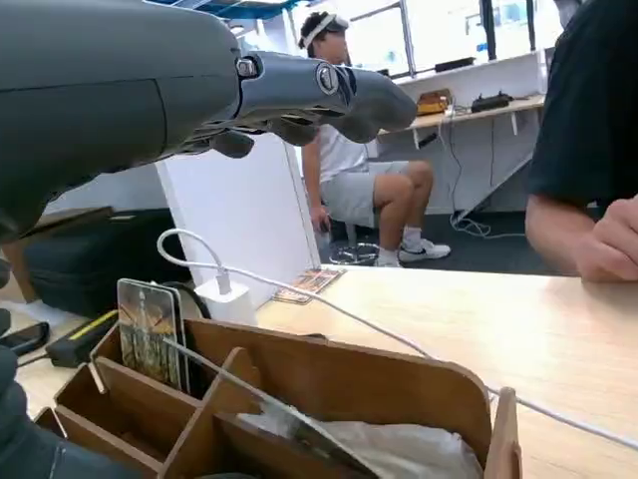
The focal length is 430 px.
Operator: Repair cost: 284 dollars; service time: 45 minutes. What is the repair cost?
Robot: 284 dollars.
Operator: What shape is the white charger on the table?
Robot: Roughly a box shape.
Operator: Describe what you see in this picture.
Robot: A dark robotic hand reaches over a wooden desk organizer on a light table, with a person wearing a white headset seated in the background and another person in a dark shirt at the right.
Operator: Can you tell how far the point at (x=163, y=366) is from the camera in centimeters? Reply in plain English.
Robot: Roughly 21 cm.
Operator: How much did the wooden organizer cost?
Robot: Can't tell from the photo.
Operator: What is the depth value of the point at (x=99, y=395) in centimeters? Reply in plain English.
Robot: It's about 23 cm away.
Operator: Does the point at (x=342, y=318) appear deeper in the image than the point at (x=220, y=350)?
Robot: Yes.
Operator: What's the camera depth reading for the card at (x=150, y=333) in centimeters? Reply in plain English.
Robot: That's 21 cm.
